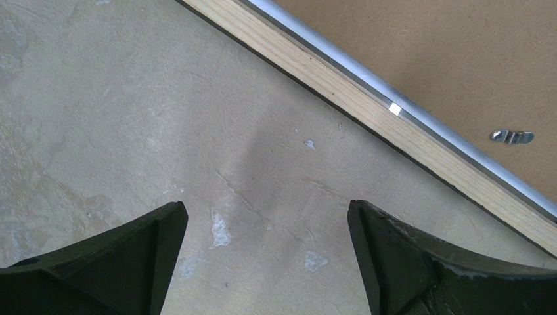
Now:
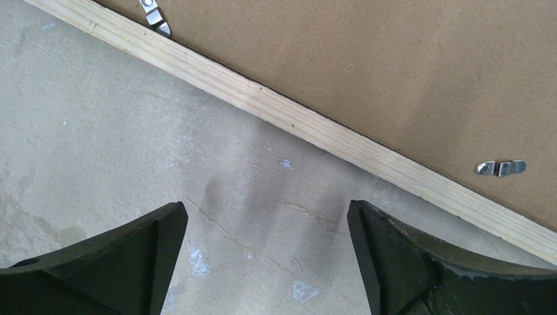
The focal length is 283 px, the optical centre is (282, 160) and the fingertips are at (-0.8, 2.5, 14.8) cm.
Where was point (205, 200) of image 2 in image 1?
[234, 174]
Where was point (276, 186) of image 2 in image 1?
[299, 164]
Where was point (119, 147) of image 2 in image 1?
[156, 119]
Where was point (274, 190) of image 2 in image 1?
[297, 167]
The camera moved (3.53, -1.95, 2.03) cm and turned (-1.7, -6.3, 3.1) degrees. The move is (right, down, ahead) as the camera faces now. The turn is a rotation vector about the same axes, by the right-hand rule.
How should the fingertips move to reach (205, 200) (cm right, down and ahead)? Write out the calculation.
In image 1: (234, 174)
Lens distortion: small
Without the rotation = (234, 174) rotated by (1.7, 6.3, -3.1) degrees = (266, 167)
Parallax in x = 266 - 205 = 61 px
Pixels from centre = 266 - 282 = -16 px
Depth = (focal length * move right - pixels from centre * move ahead) / parallax = (283 * 3.53 - (-16) * 2.03) / 61 = (998.99 - (-32.48)) / 61 = 1031.47 / 61 = 16.9 cm
Right of the camera = (x - centre x) * depth / focal length = (205 - 282) * 16.9 / 283 = -4.6 cm
Down from the camera = (y - centre y) * depth / focal length = (200 - 160) * 16.9 / 283 = 2.4 cm
From the fingertips = (right, down, depth) - fingertips = (-4.6, 2.4, 16.9) - (-0.8, 2.5, 14.8) = (-3.8, -0.1, 2.1) cm
Between the fingers? maybe
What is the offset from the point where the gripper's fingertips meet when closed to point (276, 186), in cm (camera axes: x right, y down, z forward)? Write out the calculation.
In image 1: (299, 164)
Lens distortion: small
Without the rotation = (299, 164) rotated by (1.7, 6.3, -3.1) degrees = (331, 154)
Parallax in x = 331 - 276 = 55 px
Pixels from centre = 331 - 282 = 49 px
Depth = (focal length * move right - pixels from centre * move ahead) / parallax = (283 * 3.53 - 49 * 2.03) / 55 = (998.99 - 99.47) / 55 = 899.52 / 55 = 16.4 cm
Right of the camera = (x - centre x) * depth / focal length = (276 - 282) * 16.4 / 283 = -0.3 cm
Down from the camera = (y - centre y) * depth / focal length = (186 - 160) * 16.4 / 283 = 1.5 cm
From the fingertips = (right, down, depth) - fingertips = (-0.3, 1.5, 16.4) - (-0.8, 2.5, 14.8) = (0.5, -1.0, 1.6) cm
Between the fingers? no
